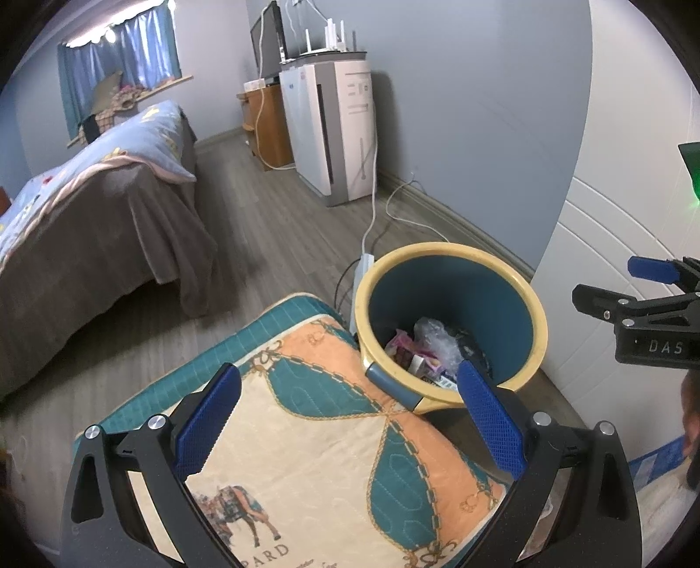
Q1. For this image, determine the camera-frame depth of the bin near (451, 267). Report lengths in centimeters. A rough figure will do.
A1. Approx. 42 centimeters.

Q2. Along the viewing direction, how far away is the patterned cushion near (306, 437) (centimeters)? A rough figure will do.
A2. Approx. 25 centimeters.

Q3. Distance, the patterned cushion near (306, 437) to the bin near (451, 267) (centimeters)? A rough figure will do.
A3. Approx. 33 centimeters.

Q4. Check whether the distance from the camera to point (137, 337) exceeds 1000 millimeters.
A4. No.

